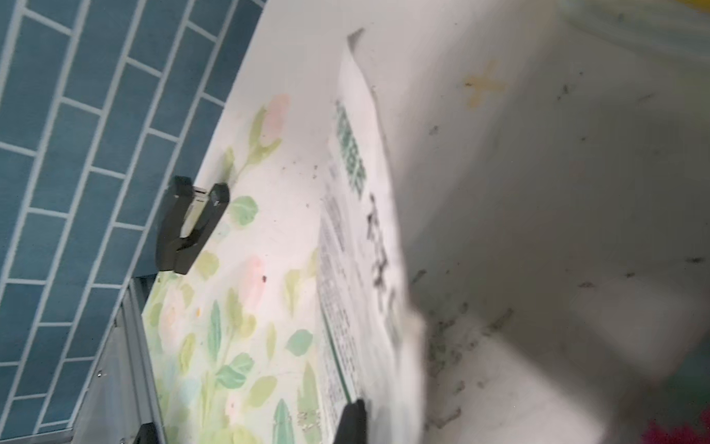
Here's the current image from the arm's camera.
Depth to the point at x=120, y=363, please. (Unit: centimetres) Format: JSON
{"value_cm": 46.0}
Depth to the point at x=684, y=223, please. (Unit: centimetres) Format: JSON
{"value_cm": 11.0}
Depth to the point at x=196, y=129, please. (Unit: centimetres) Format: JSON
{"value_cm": 45.0}
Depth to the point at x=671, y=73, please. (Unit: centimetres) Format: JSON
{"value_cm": 11.9}
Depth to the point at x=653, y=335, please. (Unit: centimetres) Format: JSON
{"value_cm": 11.1}
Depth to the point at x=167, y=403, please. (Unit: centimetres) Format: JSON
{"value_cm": 34.9}
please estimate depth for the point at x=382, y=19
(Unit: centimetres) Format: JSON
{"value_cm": 22.8}
